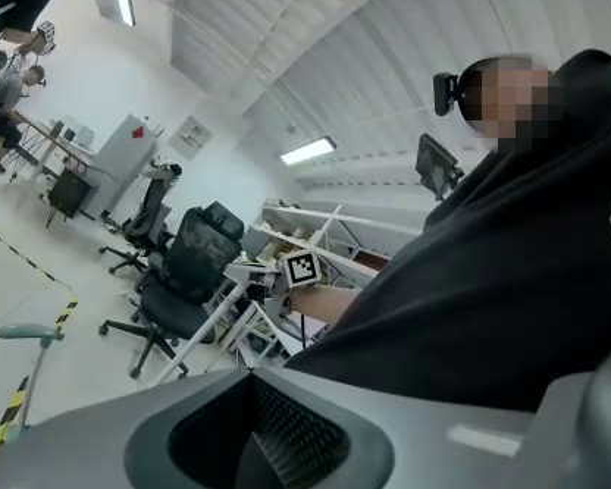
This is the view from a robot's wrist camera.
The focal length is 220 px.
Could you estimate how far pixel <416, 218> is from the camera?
approx. 2.75 m

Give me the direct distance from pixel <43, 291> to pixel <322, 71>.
approx. 3.19 m

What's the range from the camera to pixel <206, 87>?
approx. 3.20 m

